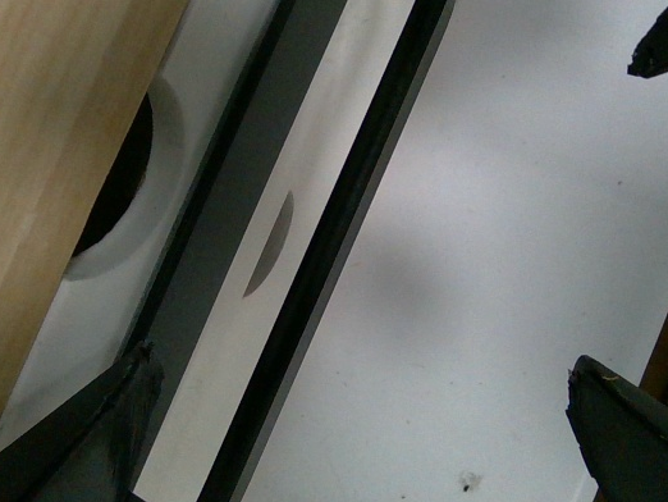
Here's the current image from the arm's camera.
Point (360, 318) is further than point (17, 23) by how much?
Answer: 20.2 centimetres.
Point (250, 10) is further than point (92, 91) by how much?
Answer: 3.1 centimetres.
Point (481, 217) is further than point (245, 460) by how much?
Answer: 15.3 centimetres.
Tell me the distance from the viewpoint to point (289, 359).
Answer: 11.8 centimetres.
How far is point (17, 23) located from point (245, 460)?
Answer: 9.9 centimetres.
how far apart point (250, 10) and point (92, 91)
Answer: 4.6 centimetres.
